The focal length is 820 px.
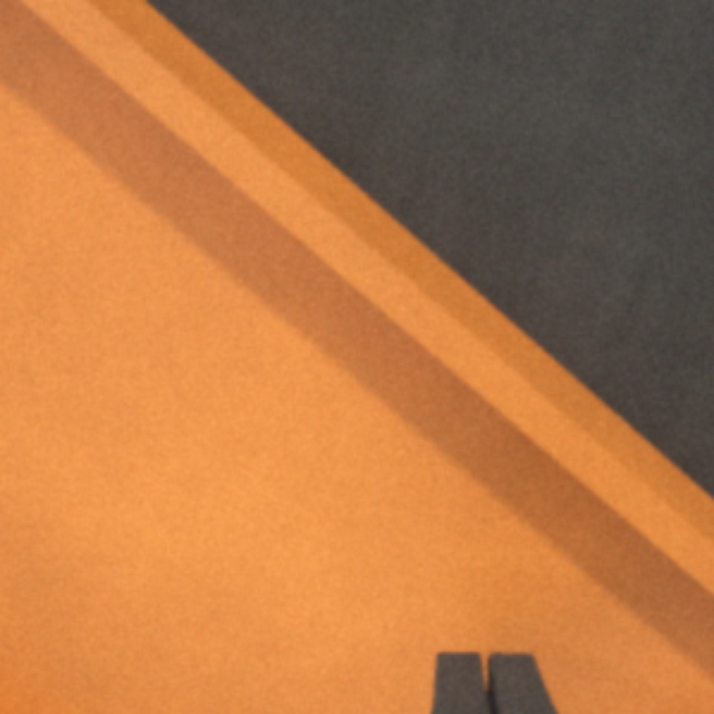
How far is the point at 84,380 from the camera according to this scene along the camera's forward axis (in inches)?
4.78

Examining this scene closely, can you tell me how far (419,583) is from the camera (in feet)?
0.389

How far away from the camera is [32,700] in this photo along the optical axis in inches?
5.78

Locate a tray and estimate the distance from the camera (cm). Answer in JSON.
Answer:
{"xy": [194, 450], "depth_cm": 12.1}

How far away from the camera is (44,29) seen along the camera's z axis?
0.107 meters

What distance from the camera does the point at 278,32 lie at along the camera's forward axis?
0.336 ft

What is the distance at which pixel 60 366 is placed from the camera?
122 millimetres

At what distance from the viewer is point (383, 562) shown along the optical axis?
119 millimetres

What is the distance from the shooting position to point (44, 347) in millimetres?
121

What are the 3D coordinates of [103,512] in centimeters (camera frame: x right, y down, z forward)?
(-3.9, 2.5, 12.9)

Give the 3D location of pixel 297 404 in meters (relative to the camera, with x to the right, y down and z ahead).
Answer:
(-0.008, 0.007, 0.114)
